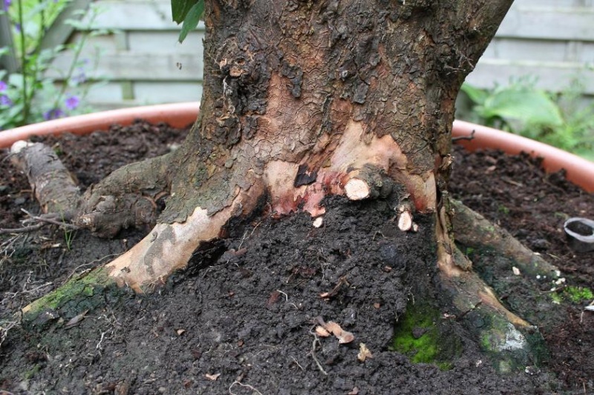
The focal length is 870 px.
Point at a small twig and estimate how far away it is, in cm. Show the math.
Location: (50, 220)
Edges: (21, 210), (79, 228)
Size in pixels = sqrt((79 - 21)^2 + (228 - 210)^2) = 61 px
True size: about 4.9 cm
Depth = focal length * true size / size in pixels = 870 * 4.9 / 61 = 69.9 cm
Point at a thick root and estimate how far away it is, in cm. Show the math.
Location: (486, 310)
Edges: (436, 227), (526, 366)
Size in pixels = sqrt((526 - 436)^2 + (366 - 227)^2) = 166 px
True size: about 12.0 cm
Depth = focal length * true size / size in pixels = 870 * 12.0 / 166 = 62.9 cm
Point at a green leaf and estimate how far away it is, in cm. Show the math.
Location: (523, 107)
Edges: (484, 102), (560, 113)
Size in pixels = sqrt((560 - 484)^2 + (113 - 102)^2) = 77 px
True size: about 11.7 cm
Depth = focal length * true size / size in pixels = 870 * 11.7 / 77 = 132.2 cm
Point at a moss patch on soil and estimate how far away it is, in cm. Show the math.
Location: (425, 336)
Edges: (399, 316), (453, 359)
Size in pixels = sqrt((453 - 399)^2 + (359 - 316)^2) = 69 px
True size: about 4.8 cm
Depth = focal length * true size / size in pixels = 870 * 4.8 / 69 = 60.5 cm
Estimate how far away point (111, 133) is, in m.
0.934
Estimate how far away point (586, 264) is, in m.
0.740
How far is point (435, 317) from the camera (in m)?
0.614
